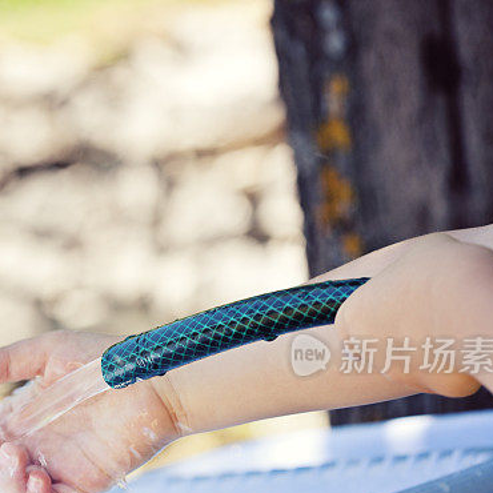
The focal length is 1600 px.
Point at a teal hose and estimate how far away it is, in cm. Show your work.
Pixel: (224, 329)
Edge pixels: (101, 369), (365, 279)
Apparent span = √((365 − 101)² + (369 − 279)²) = 279 px
Actual span ≈ 13.0 cm
Distance from the camera = focal length × actual span / apparent span = 1600 × 13.0 / 279 = 74.6 cm
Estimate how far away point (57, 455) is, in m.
0.931
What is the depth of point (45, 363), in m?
0.969
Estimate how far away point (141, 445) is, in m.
0.927
